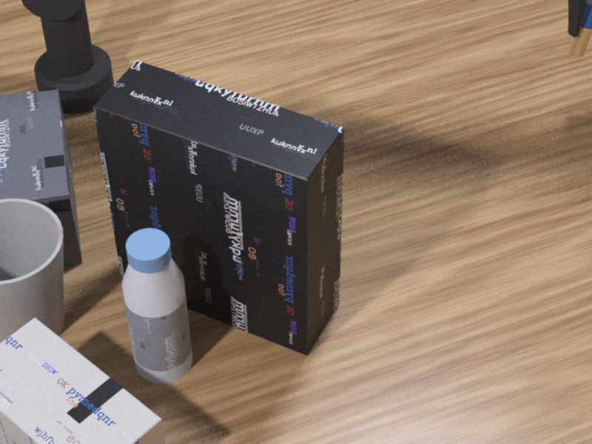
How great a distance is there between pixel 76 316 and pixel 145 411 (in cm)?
18.1

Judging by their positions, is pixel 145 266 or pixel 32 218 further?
pixel 32 218

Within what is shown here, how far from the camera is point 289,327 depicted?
913 millimetres

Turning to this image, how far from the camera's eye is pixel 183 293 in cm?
86.3

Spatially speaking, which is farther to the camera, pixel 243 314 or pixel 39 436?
pixel 243 314

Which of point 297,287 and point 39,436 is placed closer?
point 39,436

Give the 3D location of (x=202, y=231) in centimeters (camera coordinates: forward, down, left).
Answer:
(88.4, 0.7, 6.8)

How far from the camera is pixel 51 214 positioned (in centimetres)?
90.2

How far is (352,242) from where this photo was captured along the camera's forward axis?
39.77 inches

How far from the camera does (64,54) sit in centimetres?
108.8

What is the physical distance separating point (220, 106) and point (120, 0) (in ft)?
1.462

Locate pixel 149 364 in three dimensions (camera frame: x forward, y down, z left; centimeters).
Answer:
(89.7, 10.5, 10.8)

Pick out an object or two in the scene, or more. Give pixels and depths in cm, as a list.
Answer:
- bottle (156, 308): 84.9 cm

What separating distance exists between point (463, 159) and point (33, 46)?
43.7cm

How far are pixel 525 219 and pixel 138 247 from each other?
0.359 meters

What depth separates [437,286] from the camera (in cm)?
97.7

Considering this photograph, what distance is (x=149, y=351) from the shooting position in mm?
885

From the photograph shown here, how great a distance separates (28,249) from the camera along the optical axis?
0.939 meters
